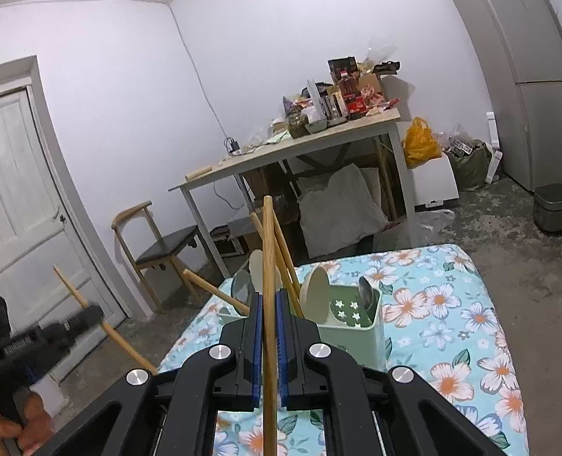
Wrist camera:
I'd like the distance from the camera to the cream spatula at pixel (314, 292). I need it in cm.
~24.3 cm.

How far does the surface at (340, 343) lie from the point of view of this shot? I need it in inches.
~9.0 in.

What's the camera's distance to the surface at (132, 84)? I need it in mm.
~1698 mm.

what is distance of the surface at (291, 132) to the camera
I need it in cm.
~136.3 cm.

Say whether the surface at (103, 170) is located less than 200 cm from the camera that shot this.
Yes.

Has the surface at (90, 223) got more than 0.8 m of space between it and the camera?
Yes.

